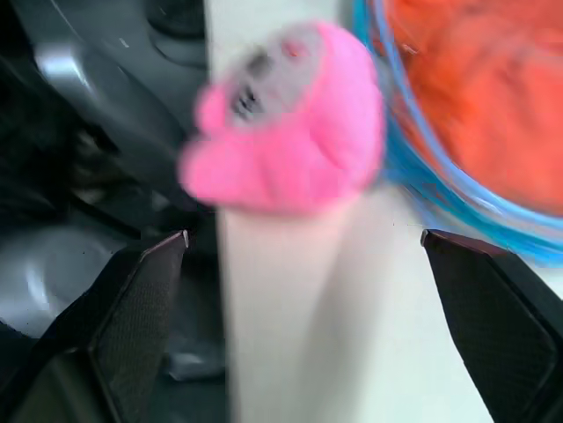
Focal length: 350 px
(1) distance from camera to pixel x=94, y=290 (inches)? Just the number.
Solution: 2.6
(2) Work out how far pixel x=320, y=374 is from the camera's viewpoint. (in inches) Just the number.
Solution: 5.8
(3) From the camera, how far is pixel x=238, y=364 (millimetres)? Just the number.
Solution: 149
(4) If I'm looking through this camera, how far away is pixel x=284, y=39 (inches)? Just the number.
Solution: 6.6
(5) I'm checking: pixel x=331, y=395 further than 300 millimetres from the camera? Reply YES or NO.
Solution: NO
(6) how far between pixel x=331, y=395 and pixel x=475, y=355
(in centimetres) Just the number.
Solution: 8.3
